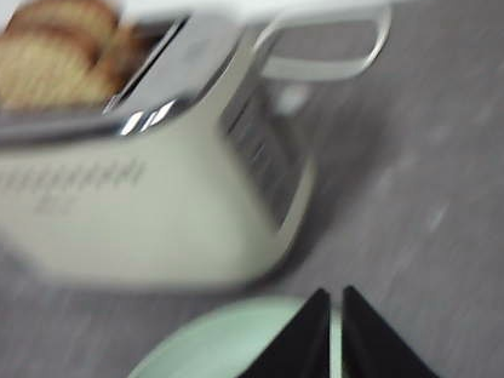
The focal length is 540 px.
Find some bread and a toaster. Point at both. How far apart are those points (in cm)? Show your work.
Bread: at (39, 66), depth ≈ 37.4 cm
Toaster: at (176, 183), depth ≈ 33.7 cm
Difference in the image plane ≈ 13.0 cm
Depth difference = 37.4 − 33.7 = 3.7 cm
Distance = √(difference in the image plane² + depth difference²) = √(13.0² + 3.7²) = 13.5 cm
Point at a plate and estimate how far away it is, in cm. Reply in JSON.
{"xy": [206, 353], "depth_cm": 38.3}
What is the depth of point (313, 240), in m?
0.45
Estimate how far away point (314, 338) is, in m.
0.10
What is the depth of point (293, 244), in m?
0.45
